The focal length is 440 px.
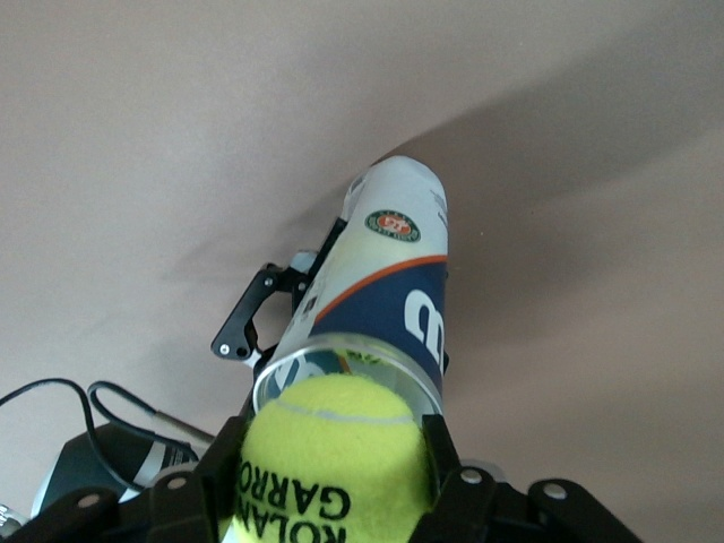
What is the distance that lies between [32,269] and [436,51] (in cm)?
46.0

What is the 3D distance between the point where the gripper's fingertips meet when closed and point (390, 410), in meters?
0.044

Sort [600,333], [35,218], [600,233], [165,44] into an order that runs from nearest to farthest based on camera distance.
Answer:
[165,44] < [600,233] < [600,333] < [35,218]

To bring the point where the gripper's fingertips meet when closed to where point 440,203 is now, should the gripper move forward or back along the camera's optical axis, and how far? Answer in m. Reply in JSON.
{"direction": "forward", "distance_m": 0.117}

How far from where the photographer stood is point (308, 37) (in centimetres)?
29.2

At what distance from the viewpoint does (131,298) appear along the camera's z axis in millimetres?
455

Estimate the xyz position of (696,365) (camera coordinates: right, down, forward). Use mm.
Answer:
(288, 81, 377)

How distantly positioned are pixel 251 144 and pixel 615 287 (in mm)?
310

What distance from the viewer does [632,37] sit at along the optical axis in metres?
0.253

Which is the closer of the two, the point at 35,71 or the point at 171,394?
the point at 35,71

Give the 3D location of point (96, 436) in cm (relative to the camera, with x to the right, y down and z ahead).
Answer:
(-14.7, 8.9, 23.8)

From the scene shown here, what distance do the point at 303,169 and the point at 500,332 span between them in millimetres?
227

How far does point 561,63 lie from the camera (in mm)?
269

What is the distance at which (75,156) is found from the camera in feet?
1.212

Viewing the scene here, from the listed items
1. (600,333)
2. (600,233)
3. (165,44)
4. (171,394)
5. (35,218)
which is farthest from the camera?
(171,394)

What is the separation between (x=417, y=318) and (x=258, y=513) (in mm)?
92

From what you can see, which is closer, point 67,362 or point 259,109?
point 259,109

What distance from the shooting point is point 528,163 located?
1.012 feet

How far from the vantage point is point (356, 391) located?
0.428 ft

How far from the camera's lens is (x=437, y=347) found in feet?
0.597

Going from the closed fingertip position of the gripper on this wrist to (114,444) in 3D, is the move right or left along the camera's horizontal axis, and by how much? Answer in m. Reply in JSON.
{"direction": "left", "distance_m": 0.127}

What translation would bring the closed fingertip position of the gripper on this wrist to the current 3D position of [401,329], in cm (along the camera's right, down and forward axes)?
(2.4, -3.8, 0.2)

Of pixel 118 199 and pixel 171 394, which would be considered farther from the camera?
pixel 171 394

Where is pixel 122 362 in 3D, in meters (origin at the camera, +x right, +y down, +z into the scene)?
(-0.291, 0.107, 0.523)

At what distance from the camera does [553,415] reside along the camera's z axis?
44.9 centimetres

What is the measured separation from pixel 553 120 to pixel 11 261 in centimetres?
53.7

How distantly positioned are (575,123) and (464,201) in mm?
91
